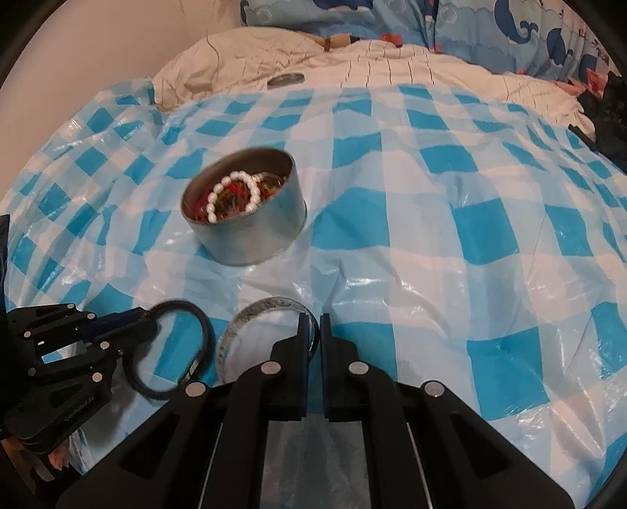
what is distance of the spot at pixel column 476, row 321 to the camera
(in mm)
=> 127
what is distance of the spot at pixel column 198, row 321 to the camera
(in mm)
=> 157
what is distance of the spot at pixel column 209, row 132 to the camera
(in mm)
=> 314
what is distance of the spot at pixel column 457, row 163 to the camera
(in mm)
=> 202
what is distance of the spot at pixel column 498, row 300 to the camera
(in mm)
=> 126
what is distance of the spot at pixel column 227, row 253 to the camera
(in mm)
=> 168
